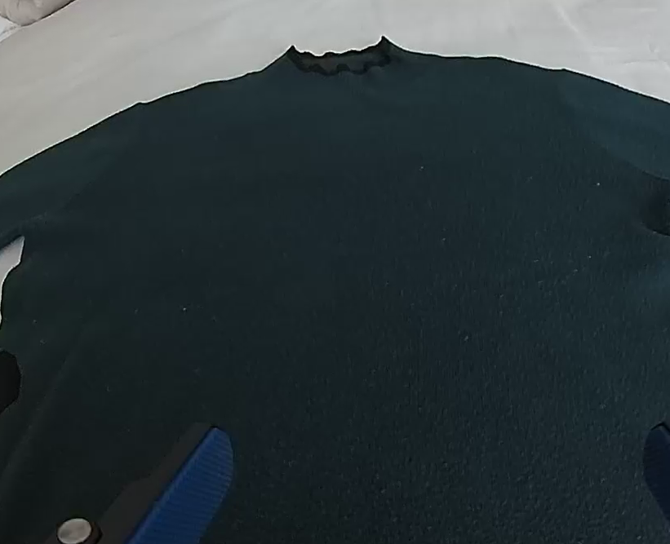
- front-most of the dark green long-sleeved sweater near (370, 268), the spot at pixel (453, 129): dark green long-sleeved sweater near (370, 268)
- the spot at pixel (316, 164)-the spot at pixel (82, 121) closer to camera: spot at pixel (316, 164)
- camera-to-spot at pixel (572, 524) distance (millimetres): 160
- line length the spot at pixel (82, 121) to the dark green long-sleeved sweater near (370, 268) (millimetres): 402
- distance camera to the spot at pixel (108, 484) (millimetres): 198
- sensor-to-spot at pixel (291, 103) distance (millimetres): 383
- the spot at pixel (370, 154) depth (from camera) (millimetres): 315
